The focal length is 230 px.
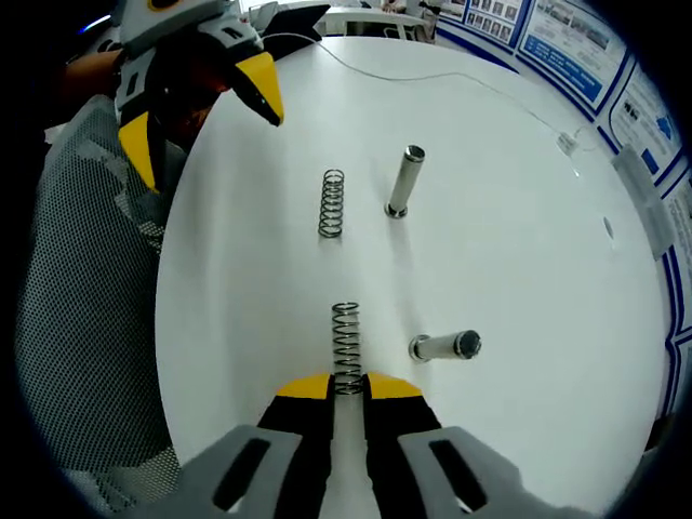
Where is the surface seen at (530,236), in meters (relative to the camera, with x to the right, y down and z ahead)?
(0.166, -0.028, 0.161)

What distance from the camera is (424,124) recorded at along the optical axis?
207 millimetres

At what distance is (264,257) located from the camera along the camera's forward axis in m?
0.15

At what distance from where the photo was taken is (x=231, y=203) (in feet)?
0.53

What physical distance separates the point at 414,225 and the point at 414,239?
12mm

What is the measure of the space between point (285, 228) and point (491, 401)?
0.621 feet

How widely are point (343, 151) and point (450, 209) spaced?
10.4cm

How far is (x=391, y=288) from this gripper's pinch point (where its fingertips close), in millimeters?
56

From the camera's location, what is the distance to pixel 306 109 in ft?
0.70

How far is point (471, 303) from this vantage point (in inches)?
5.45

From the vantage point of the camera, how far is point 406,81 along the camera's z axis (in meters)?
0.25

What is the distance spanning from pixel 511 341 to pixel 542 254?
9.2 centimetres

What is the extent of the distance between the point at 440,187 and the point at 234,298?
0.589 ft

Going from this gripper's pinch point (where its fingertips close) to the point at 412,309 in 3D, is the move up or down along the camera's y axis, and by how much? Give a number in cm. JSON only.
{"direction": "up", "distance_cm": 3.5}

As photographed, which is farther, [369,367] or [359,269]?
[359,269]

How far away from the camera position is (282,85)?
242mm

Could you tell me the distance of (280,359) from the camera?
124mm

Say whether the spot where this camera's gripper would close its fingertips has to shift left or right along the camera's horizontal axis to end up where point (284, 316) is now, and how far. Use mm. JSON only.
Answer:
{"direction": "left", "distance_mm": 44}

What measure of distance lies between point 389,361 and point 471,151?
21.8 cm

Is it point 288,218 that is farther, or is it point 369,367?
point 288,218

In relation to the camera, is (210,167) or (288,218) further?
(210,167)

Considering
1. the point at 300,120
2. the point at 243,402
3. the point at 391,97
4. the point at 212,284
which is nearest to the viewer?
the point at 243,402

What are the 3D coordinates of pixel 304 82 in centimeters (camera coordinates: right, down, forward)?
(-6.5, -26.4, 24.4)

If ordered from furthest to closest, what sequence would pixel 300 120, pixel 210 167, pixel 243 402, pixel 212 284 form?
pixel 300 120
pixel 210 167
pixel 212 284
pixel 243 402

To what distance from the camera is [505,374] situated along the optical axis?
12.0cm

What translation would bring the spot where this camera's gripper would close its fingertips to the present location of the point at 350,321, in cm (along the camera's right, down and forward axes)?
(-0.3, -2.9, 0.8)

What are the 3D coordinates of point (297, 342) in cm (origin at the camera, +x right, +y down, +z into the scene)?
(-3.1, 4.5, 12.8)
